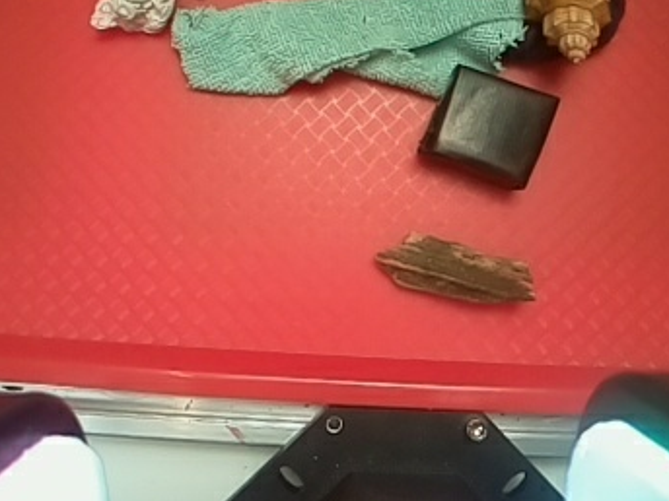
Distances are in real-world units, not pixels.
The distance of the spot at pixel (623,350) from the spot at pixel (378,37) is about 7.1 in.
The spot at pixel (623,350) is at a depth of 11.7 in.
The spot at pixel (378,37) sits 11.3 in from the camera.
